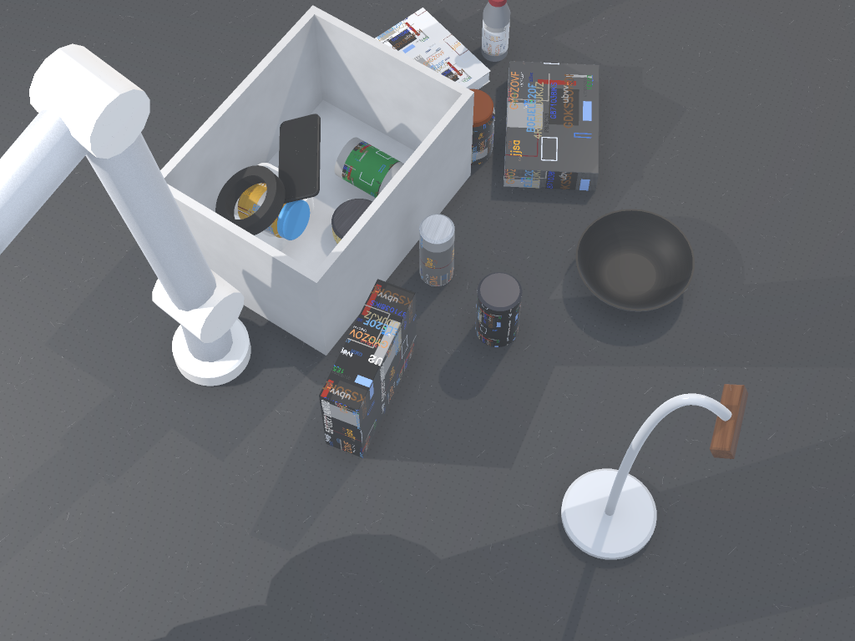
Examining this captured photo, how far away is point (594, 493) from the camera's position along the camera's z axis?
214.2 cm

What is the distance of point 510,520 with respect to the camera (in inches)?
84.33

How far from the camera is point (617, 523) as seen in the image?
2120 millimetres

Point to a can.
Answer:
[498, 309]

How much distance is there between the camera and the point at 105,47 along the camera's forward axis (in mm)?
2557

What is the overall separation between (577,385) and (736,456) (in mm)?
256

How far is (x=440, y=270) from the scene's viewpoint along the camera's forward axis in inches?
89.90

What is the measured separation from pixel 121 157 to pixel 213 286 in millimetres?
409

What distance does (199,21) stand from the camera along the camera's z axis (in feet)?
8.48

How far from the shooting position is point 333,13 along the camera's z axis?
259.2 centimetres

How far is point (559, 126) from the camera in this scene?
2413 millimetres

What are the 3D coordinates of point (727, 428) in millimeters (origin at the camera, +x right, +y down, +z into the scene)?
(356, 128, 1770)

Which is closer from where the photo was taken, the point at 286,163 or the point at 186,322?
the point at 186,322

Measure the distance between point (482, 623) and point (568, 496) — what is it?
0.22m

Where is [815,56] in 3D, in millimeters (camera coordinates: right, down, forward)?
(662, -451, 2546)

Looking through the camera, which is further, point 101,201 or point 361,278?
point 101,201

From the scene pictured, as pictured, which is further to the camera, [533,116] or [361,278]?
[533,116]

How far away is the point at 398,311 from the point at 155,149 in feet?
1.94
